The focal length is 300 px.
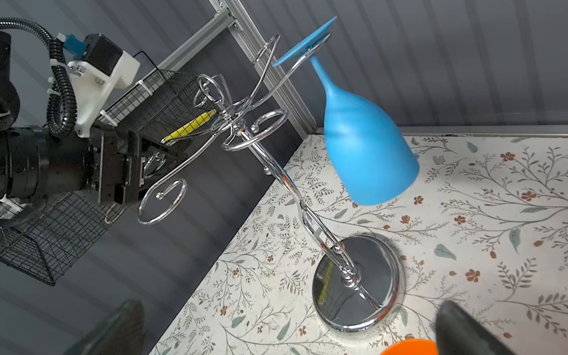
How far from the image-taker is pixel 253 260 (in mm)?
656

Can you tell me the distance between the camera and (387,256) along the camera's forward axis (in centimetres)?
45.6

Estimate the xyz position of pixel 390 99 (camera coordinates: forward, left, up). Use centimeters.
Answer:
(64.4, -23.6, 16.3)

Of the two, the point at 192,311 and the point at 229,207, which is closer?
the point at 192,311

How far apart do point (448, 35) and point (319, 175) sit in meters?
0.374

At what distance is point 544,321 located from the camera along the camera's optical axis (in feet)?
1.067

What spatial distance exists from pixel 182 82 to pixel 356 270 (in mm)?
515

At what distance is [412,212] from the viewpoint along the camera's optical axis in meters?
0.498

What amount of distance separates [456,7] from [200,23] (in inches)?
21.03

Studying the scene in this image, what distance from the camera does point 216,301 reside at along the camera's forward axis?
25.32 inches

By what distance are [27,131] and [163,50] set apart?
0.447 metres

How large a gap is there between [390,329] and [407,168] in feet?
0.727

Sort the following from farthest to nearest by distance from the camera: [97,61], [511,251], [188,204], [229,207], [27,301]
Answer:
1. [229,207]
2. [188,204]
3. [27,301]
4. [511,251]
5. [97,61]

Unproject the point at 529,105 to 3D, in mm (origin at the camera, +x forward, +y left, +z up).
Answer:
(470, -401, 110)

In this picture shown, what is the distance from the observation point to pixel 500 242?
394 mm

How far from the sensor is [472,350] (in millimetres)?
81

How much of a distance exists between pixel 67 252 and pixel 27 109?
251mm

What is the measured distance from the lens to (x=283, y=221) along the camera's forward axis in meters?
0.682

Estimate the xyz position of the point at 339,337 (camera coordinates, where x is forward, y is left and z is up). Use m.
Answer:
(0.445, -0.078, -0.208)

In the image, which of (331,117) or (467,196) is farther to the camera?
(467,196)

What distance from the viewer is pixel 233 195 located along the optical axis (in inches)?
31.02

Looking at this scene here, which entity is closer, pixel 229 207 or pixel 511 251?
pixel 511 251

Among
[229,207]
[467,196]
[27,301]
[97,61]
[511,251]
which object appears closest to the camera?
[97,61]
